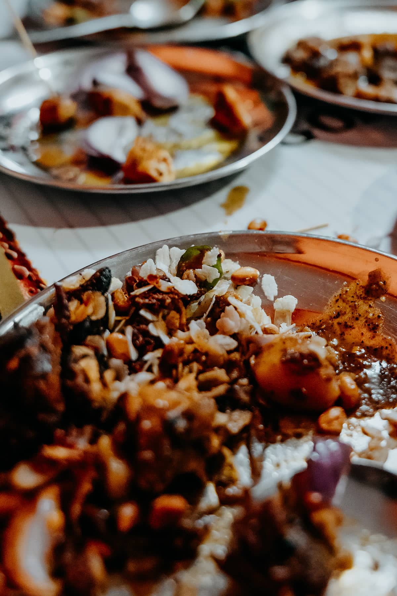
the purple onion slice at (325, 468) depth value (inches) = 9.5
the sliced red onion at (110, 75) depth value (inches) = 17.5
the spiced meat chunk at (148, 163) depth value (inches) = 14.3
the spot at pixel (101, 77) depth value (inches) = 17.3
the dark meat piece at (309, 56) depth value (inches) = 18.9
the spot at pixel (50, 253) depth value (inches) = 13.7
